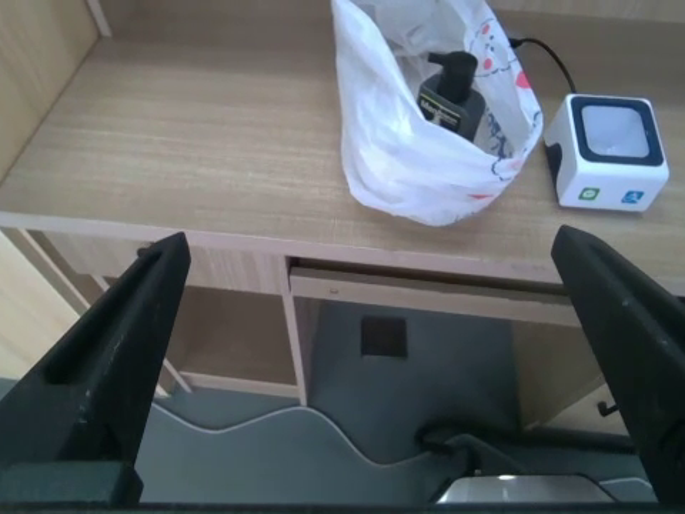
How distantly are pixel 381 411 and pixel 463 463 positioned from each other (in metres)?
0.203

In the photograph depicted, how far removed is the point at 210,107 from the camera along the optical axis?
59.0 centimetres

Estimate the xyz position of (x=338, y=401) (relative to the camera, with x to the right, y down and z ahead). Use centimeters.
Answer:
(-1.2, 33.7, 110.1)

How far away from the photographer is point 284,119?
583 millimetres

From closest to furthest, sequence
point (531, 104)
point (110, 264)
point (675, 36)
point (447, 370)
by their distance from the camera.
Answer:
point (531, 104) → point (110, 264) → point (675, 36) → point (447, 370)

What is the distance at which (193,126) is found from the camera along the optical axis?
1.867 feet

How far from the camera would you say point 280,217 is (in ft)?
1.627

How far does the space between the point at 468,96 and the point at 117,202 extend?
374mm

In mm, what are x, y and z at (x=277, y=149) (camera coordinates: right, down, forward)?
(-77, -125, 553)

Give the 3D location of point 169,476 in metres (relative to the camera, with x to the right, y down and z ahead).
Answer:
(-0.374, 0.470, 0.995)

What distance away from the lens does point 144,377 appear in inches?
4.00

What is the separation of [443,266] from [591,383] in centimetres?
47.5

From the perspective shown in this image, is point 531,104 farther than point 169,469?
No

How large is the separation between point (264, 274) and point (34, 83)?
0.351 metres

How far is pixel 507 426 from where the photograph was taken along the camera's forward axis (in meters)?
1.083

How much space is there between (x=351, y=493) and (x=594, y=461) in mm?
537

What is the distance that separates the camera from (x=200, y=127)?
22.37 inches

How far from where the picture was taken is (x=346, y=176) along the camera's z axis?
1.664 ft

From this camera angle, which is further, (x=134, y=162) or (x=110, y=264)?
(x=110, y=264)

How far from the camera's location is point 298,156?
1.800ft

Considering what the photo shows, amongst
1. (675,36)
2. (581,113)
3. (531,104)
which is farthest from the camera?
(675,36)

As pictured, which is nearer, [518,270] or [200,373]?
[518,270]

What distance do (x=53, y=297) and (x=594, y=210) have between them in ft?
2.296
